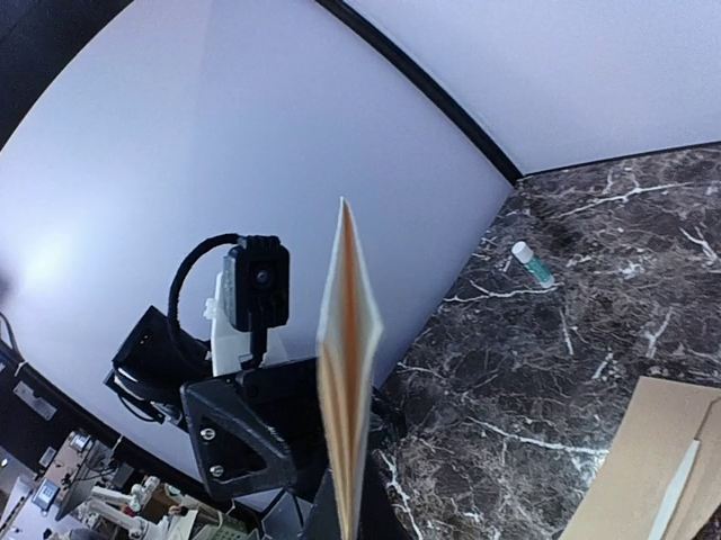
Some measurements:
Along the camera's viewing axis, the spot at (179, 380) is 0.260 m out.
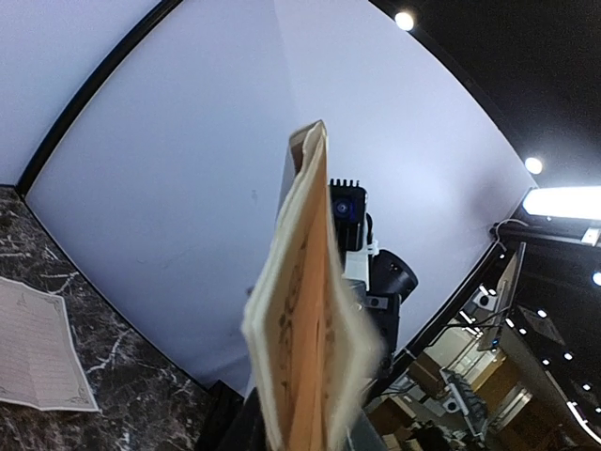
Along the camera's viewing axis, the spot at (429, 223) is 0.688 m out.
